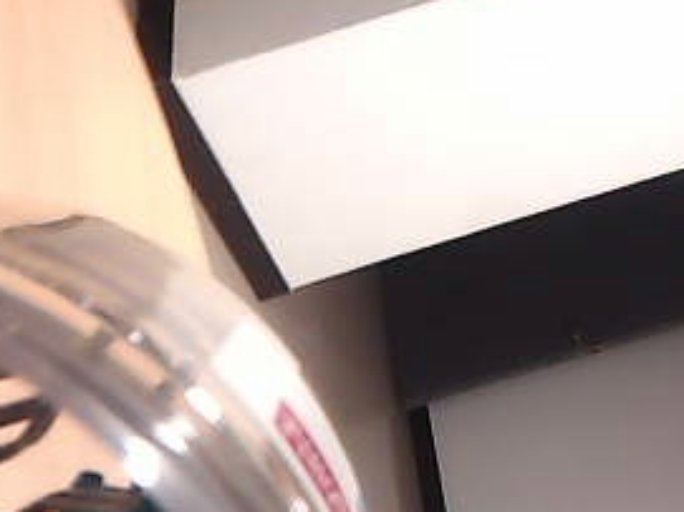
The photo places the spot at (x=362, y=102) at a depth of 3.15 m.
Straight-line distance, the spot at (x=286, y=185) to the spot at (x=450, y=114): 0.52 m.
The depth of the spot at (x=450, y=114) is 3.20 m.
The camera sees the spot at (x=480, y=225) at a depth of 3.52 m.
